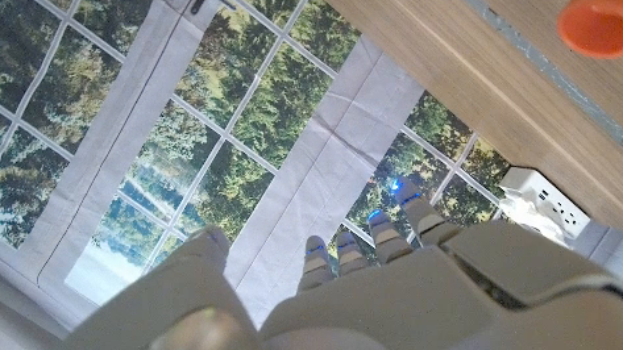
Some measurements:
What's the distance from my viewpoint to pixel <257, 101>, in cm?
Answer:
57.3 centimeters.
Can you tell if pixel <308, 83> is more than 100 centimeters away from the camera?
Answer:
No.
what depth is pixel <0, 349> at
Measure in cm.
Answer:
61.4 centimeters.
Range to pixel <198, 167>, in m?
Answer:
0.587 meters.
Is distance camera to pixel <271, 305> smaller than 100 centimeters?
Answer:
Yes.
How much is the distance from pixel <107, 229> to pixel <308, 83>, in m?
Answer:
0.462 meters.
